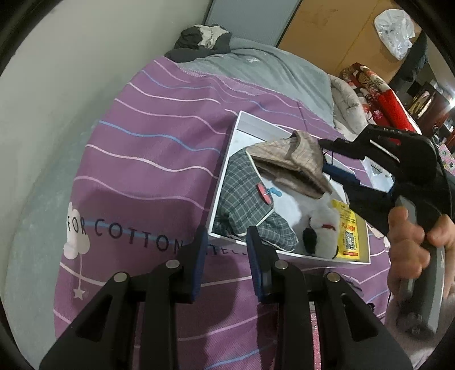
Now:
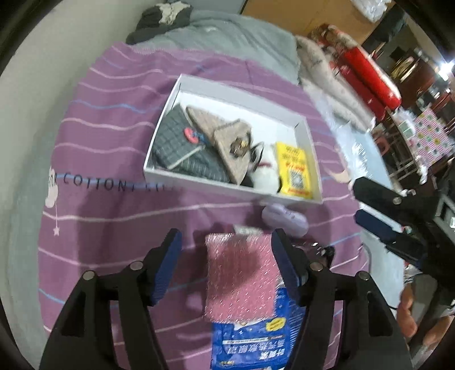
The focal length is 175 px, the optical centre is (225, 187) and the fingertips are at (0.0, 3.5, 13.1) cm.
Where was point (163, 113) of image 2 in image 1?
[227, 159]
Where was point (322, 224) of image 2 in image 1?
[365, 281]
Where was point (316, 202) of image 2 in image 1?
[364, 263]
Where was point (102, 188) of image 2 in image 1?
[153, 247]
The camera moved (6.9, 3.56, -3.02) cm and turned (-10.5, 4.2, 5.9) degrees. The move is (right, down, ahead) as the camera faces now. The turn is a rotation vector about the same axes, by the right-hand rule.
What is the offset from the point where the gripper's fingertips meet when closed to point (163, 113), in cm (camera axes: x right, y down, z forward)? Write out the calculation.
In image 1: (227, 159)
Lens distortion: too large to triangulate
Depth: about 21.4 cm
Right of the camera: about -8.5 cm
Down from the camera: about -10.2 cm
From the fingertips = (right, down, depth) - fingertips = (-8.5, -10.2, 21.4) - (0.0, 3.5, 13.1) = (-8.5, -13.7, 8.3) cm
Would the fingertips close on that exact spot? no
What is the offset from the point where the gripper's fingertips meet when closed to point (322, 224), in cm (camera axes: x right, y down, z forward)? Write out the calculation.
In image 1: (365, 281)
Lens distortion: too large to triangulate
Depth: about 27.4 cm
Right of the camera: about 17.3 cm
Down from the camera: about 6.6 cm
From the fingertips = (right, down, depth) - fingertips = (17.3, 6.6, 27.4) - (0.0, 3.5, 13.1) = (17.3, 3.1, 14.3) cm
Would the fingertips close on that exact spot? no
